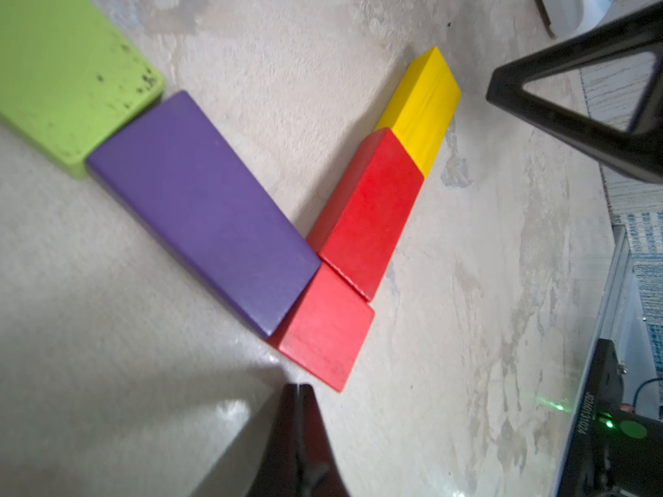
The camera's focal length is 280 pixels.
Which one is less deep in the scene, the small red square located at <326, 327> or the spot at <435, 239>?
small red square located at <326, 327>

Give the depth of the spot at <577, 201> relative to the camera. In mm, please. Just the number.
326

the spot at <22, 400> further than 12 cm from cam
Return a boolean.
False

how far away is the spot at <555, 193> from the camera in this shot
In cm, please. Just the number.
28.2

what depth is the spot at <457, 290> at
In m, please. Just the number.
0.170

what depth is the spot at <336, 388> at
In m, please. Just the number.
0.093

